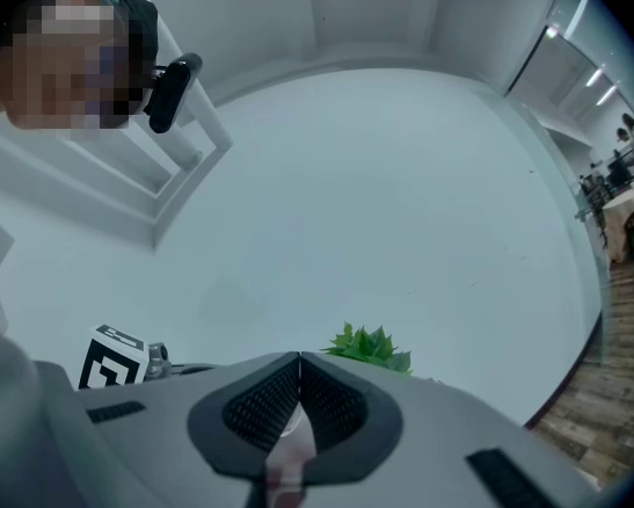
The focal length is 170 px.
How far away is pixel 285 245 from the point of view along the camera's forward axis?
0.60 meters

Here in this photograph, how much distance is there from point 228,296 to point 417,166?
91.9 cm

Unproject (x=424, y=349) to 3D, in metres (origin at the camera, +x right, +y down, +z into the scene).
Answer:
(0.365, 0.309, 0.488)

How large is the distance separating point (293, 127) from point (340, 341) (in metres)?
0.93

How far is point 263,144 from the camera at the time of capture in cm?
73.5

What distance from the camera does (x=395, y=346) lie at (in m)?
0.50

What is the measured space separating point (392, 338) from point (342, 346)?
19.1cm

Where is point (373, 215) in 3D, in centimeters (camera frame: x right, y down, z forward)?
(20.5, -14.0, 61.5)

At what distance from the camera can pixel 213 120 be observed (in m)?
0.59

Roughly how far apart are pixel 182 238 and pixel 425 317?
1.00m

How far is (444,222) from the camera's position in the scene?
0.60 metres

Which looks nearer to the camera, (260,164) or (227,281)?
(227,281)

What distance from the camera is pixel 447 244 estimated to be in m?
0.57

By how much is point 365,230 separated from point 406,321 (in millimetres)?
336

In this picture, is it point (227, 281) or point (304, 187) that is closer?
point (227, 281)

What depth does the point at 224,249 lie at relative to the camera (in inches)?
24.05

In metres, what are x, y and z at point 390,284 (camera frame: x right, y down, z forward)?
(0.242, 0.098, 0.552)

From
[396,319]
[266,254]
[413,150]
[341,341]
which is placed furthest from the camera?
[413,150]

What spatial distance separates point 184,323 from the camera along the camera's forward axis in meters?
0.54

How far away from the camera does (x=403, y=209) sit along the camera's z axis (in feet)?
2.02

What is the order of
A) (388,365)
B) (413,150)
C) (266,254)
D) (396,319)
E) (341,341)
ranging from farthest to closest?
(413,150)
(266,254)
(396,319)
(341,341)
(388,365)

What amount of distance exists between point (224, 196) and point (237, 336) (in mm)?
573

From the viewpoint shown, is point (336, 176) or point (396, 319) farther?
point (336, 176)
